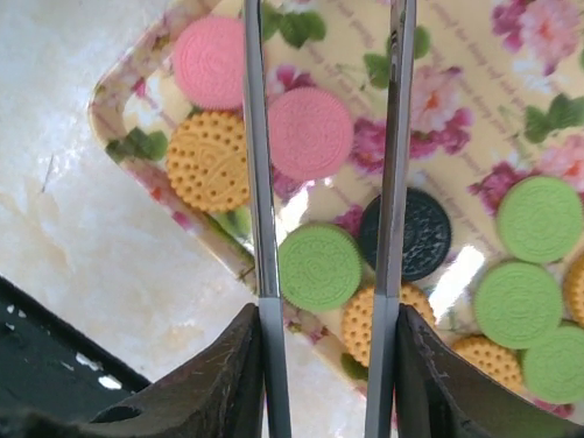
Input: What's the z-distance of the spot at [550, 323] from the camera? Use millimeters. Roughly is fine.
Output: ~239 mm
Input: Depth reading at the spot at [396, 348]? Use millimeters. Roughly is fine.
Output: ~126 mm
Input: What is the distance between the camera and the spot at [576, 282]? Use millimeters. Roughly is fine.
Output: ~241 mm
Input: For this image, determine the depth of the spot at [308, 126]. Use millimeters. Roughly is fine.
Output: ~248 mm
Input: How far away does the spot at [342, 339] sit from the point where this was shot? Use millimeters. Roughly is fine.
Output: ~263 mm
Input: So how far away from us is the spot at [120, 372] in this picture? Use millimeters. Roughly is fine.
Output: ~280 mm
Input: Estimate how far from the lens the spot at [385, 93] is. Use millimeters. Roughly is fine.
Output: ~249 mm
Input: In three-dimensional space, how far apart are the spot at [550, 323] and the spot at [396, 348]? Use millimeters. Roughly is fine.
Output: ~155 mm
